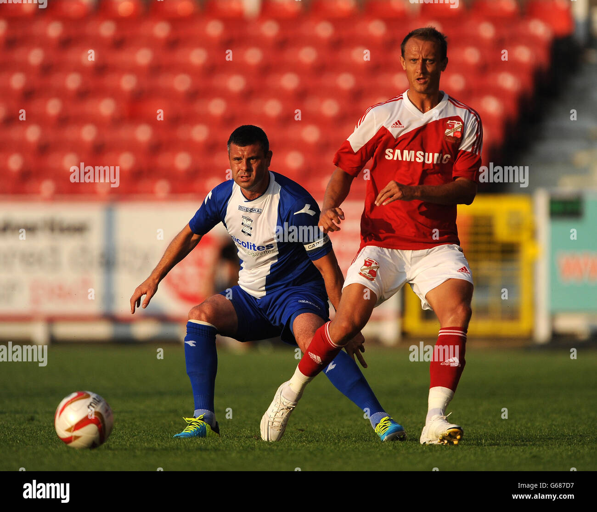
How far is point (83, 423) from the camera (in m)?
4.500
